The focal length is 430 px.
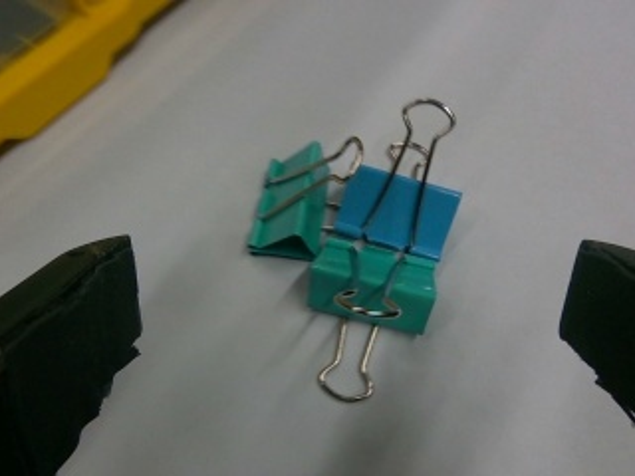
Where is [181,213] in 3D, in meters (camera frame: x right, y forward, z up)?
(-0.057, 0.178, 0.010)

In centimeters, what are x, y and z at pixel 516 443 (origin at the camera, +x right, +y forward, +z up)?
(6.4, 13.8, -6.6)

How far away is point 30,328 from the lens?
2.32 inches

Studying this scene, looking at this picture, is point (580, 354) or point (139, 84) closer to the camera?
point (580, 354)

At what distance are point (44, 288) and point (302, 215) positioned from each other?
0.096 m

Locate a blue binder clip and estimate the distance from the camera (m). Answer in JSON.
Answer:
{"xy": [397, 211], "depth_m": 0.160}

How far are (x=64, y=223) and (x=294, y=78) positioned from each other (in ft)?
0.408

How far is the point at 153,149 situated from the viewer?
194mm

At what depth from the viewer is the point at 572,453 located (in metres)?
0.136

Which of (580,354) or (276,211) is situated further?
(276,211)

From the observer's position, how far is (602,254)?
0.267ft

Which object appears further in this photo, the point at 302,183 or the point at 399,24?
the point at 399,24

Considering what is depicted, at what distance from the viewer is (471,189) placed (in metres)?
0.181

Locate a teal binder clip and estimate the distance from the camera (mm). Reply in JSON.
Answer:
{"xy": [372, 286], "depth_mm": 141}

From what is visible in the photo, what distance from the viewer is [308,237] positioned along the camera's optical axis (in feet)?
0.509

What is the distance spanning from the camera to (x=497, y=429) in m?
0.140

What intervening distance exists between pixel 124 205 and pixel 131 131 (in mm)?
40

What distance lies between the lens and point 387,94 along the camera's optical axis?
206 millimetres

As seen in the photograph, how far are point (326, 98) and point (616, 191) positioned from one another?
0.131 m
